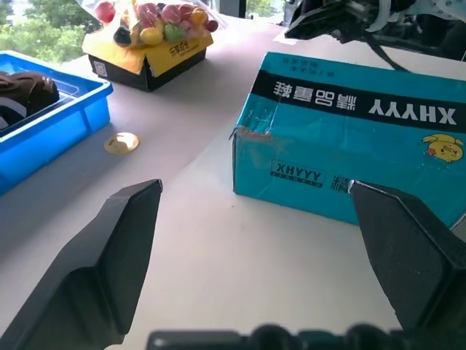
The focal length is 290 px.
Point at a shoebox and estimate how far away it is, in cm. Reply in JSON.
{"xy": [356, 146], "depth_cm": 24.2}
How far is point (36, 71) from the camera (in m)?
0.362
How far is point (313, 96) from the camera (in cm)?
27.9
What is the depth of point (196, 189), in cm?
31.6
